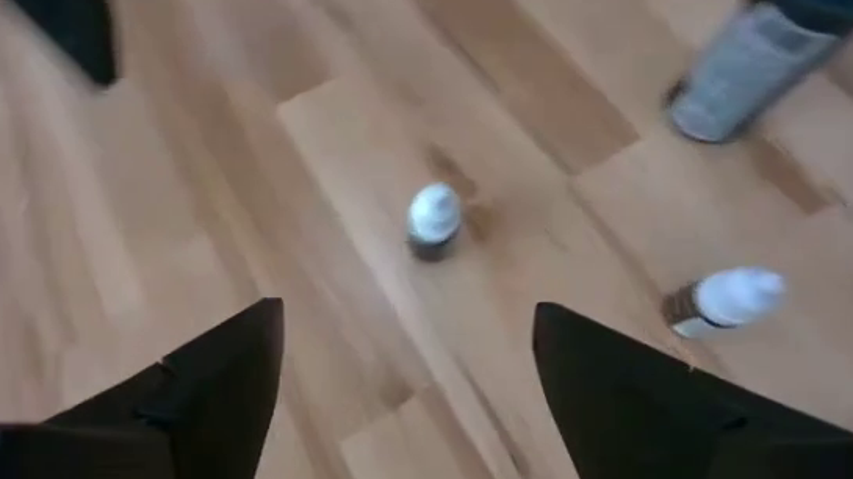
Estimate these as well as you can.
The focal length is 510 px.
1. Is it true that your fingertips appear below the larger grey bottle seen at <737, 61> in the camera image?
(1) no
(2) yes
2
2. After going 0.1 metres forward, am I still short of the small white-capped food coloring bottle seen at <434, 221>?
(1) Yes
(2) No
2
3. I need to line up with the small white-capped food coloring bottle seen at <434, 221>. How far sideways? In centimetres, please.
1.1 centimetres right
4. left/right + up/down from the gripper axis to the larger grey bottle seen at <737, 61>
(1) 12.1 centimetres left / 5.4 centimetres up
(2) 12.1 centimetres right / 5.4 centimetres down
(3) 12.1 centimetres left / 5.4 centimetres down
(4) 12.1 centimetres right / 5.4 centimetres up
4
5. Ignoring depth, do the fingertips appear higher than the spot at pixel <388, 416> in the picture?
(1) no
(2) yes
2
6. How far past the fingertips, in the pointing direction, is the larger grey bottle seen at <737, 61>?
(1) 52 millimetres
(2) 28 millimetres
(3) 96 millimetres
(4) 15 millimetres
3
